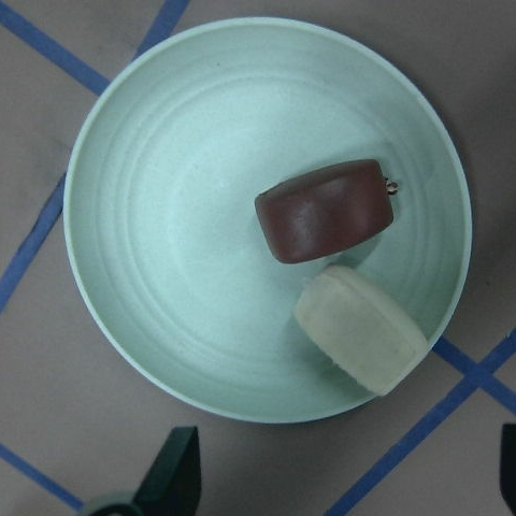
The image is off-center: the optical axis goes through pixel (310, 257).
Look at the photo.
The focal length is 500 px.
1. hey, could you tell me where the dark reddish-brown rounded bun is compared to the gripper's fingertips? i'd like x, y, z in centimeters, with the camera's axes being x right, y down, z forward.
(-0.5, -7.8, 5.6)
